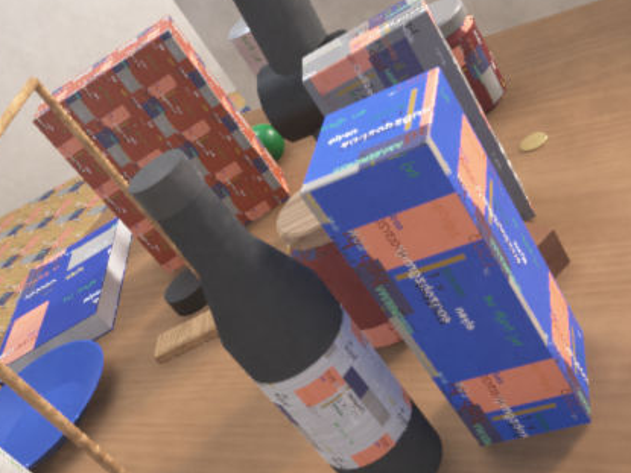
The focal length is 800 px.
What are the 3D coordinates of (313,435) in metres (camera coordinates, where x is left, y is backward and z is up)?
(0.001, -0.423, -0.105)

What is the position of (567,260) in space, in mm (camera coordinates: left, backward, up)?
(-165, -520, -16)

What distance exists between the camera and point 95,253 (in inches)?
36.35

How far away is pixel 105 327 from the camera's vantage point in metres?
0.816

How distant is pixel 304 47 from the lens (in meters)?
0.667

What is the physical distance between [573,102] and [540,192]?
113 millimetres

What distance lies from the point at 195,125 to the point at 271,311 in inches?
16.63

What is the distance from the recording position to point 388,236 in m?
0.364

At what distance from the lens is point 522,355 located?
1.300ft

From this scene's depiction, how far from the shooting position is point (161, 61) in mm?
736

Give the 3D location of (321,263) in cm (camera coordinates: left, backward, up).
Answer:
(-0.4, -51.4, -1.8)

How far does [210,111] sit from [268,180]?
9.0cm

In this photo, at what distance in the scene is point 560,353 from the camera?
408 millimetres

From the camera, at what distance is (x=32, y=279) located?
38.22 inches

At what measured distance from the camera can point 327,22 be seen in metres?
1.172
